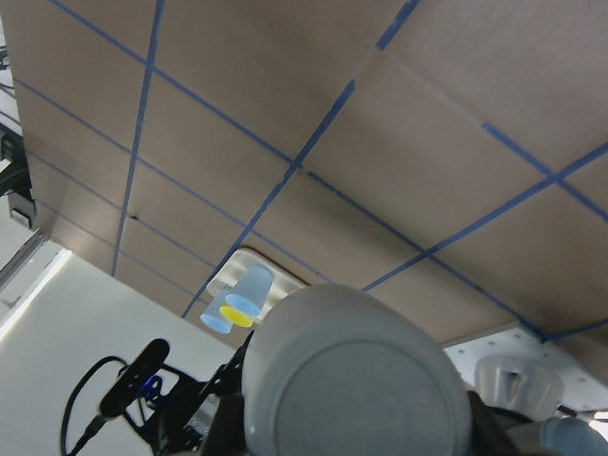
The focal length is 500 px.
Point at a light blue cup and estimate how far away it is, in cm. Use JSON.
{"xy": [248, 296], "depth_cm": 95.9}
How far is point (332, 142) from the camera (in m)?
0.646
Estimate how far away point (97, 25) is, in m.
0.655
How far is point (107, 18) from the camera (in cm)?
63.9
